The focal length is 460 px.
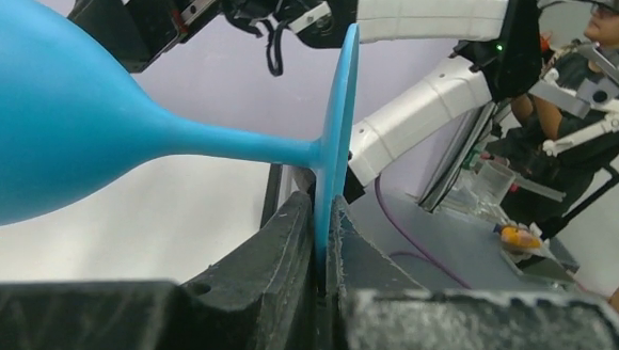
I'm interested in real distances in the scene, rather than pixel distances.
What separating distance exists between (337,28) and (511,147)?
131.4 cm

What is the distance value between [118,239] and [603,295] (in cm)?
273.7

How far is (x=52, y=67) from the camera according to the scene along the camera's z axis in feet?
0.406

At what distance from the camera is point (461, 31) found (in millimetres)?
479

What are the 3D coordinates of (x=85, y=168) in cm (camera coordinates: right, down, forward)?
(-6.1, -0.2, 13.1)

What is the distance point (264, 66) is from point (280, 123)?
11.1 centimetres

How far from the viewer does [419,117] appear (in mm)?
536

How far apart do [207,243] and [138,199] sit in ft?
0.361

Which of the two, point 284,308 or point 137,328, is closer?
point 137,328

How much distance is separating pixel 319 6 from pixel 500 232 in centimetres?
68.7

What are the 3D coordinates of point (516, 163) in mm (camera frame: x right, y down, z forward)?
(679, -36, 1479)

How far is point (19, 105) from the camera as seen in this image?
120 millimetres

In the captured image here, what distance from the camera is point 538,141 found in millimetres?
1474

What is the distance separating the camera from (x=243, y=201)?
2.262ft

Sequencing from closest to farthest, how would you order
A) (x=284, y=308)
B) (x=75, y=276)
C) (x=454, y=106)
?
(x=284, y=308)
(x=75, y=276)
(x=454, y=106)

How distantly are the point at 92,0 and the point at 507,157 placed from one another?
4.795 feet

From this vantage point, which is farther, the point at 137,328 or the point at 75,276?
the point at 75,276

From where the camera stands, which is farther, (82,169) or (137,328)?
(82,169)

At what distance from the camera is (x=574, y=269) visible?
2.619m

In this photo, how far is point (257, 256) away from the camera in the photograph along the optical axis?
0.308 feet

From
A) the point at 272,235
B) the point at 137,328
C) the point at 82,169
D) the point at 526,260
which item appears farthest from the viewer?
the point at 526,260

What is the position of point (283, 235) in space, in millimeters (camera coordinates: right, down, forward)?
(-6, 13, 105)

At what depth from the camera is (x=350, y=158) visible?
53.6 cm
